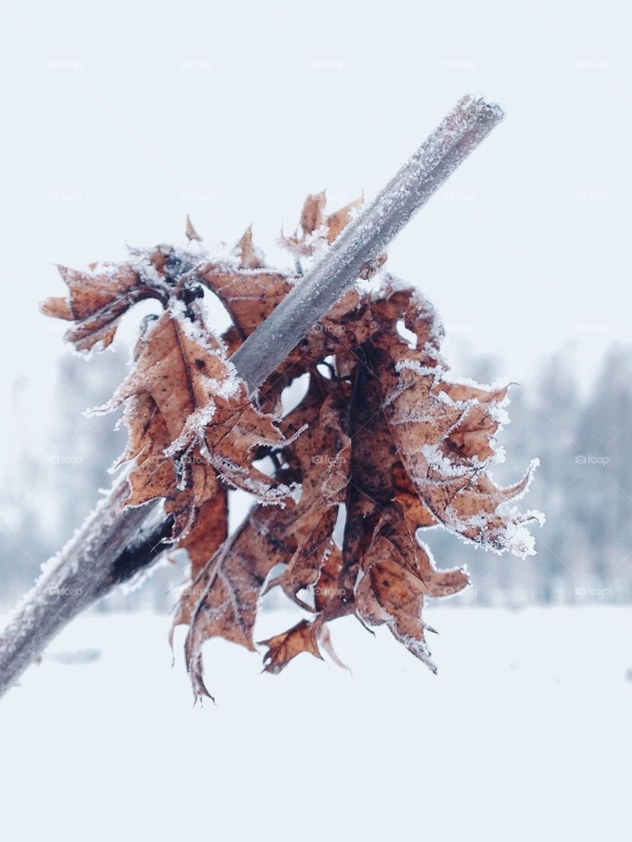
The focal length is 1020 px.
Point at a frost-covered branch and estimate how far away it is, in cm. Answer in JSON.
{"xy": [365, 237], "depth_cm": 31.8}
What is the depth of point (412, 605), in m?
0.346
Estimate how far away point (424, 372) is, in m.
0.333
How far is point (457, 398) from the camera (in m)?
0.336
